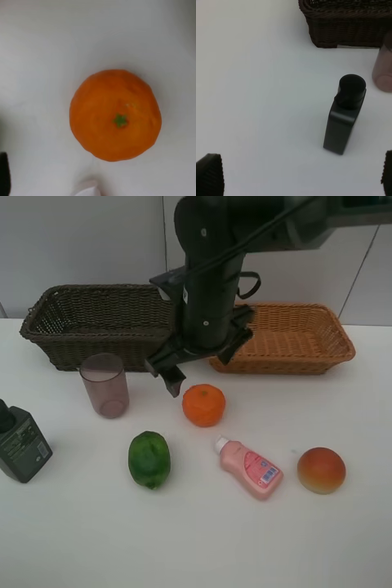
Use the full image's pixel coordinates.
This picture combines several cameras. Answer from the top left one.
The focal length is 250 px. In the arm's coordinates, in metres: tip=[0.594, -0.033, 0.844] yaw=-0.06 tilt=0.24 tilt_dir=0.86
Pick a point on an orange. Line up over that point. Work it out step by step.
Orange: pixel (115, 115)
Going straight down, the gripper lands at: (87, 122)
Error right in the picture ≈ 0.021 m
Error up in the picture ≈ 0.005 m
Picture right, in the arm's axes = (cos(yaw), sin(yaw)) = (cos(-0.06), sin(-0.06)) = (0.998, -0.060)
Picture up, in the arm's axes = (-sin(yaw), cos(yaw)) = (0.060, 0.998)
Move = error right × picture right + error up × picture up = 0.021 × (0.998, -0.060) + 0.005 × (0.060, 0.998) = (0.021, 0.004) m
Goal = tip + move = (0.594, -0.033) + (0.021, 0.004) = (0.615, -0.029) m
Length of the move = √(0.021² + 0.004²) = 0.021 m
Lined up before moving (within 0.02 m)? 0.021 ≥ 0.02, so no
